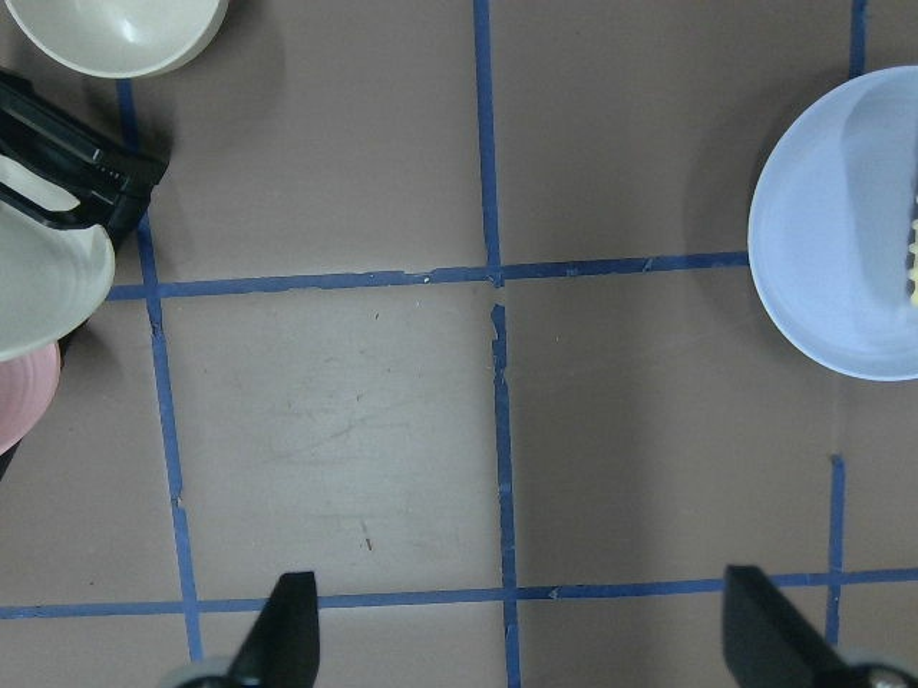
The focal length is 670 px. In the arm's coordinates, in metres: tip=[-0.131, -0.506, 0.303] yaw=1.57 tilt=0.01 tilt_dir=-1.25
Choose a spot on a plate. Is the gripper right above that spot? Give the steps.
Plate: at (834, 214)
Spot straight below the gripper: (486, 376)
Offset right in the picture ≈ 0.235 m
Offset up in the picture ≈ 0.108 m
Picture right, in the arm's axes = (cos(yaw), sin(yaw)) = (cos(1.57), sin(1.57)) = (0.001, 1.000)
Picture up, in the arm's axes = (-sin(yaw), cos(yaw)) = (-1.000, 0.001)
Move = offset right * picture right + offset up * picture up = 0.235 * (0.001, 1.000) + 0.108 * (-1.000, 0.001) = (-0.108, 0.235) m
Target = tip + move = (-0.131, -0.506) + (-0.108, 0.235) = (-0.239, -0.271) m
Length of the move = sqrt((-0.108)^2 + 0.235^2) = 0.259 m
Lined up (within 0.02 m)? 0.259 >= 0.02, so no
